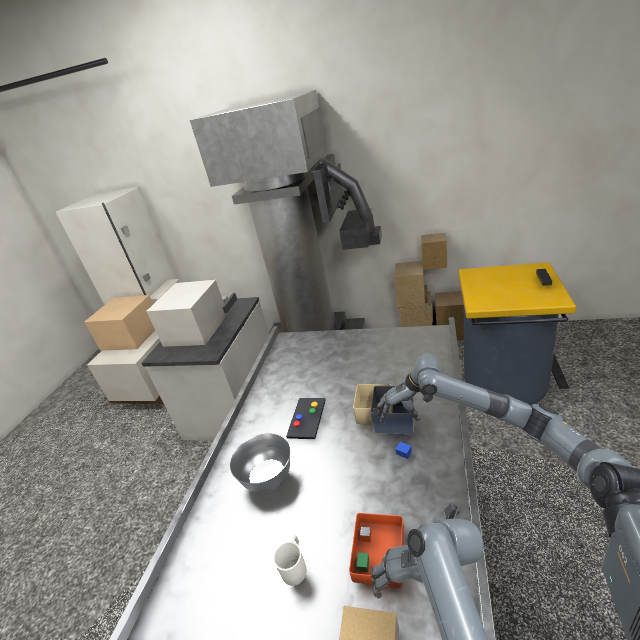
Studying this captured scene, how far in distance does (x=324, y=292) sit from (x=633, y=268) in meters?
2.29

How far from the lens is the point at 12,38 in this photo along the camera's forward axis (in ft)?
9.84

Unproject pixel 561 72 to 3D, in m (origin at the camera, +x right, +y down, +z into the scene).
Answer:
(1.460, -1.496, 2.477)

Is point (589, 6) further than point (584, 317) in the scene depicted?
No

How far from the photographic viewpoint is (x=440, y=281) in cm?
337.0

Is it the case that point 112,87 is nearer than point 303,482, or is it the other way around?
point 303,482

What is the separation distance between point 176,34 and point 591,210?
3.10 meters

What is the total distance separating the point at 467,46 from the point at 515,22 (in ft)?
0.90

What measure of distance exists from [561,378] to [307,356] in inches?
73.32

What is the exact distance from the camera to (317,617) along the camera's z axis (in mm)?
1082

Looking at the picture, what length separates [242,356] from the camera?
278.6 cm

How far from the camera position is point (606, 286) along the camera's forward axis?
3.12 m

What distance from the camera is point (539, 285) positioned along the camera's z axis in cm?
243.0

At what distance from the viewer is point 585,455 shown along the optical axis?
975 millimetres

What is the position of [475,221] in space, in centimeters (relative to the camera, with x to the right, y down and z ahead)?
(115.9, -73.4, 305.4)

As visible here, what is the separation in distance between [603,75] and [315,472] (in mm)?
2809

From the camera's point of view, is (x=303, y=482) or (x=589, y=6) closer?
(x=303, y=482)

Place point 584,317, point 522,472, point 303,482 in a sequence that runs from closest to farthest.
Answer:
point 303,482 < point 522,472 < point 584,317

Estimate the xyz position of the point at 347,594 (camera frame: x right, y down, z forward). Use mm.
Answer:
(75, 747, 1115)

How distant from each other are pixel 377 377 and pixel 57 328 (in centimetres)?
351.5

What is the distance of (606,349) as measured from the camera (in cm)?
296.8

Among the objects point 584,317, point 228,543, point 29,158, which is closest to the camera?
point 228,543

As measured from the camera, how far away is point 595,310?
10.637 ft
